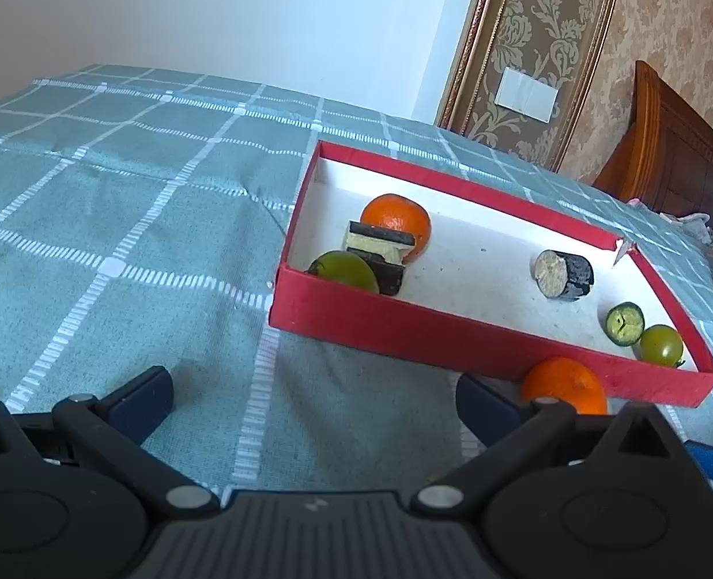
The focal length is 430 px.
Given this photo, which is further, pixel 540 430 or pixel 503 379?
pixel 503 379

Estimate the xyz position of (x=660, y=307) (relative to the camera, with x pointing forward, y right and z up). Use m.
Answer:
(0.308, 0.268, -0.019)

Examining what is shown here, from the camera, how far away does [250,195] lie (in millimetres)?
289

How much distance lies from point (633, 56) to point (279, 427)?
1.34m

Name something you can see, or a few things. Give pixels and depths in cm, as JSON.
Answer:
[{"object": "checked green cloth", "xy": [68, 228], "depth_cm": 20.2}]

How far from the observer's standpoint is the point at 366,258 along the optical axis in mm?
213

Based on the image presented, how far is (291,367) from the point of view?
179mm

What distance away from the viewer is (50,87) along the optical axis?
385mm

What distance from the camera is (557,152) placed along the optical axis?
3.208 feet

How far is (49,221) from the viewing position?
20.1 centimetres

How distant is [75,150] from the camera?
271 millimetres

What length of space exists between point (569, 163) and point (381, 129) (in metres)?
0.81

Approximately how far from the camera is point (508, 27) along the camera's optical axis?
2.418ft

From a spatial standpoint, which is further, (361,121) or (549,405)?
(361,121)

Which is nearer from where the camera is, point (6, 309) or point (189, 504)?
point (189, 504)

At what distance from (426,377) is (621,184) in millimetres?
1165

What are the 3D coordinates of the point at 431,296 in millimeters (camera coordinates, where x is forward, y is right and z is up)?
(249, 44, -4)

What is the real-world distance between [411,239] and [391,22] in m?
0.75
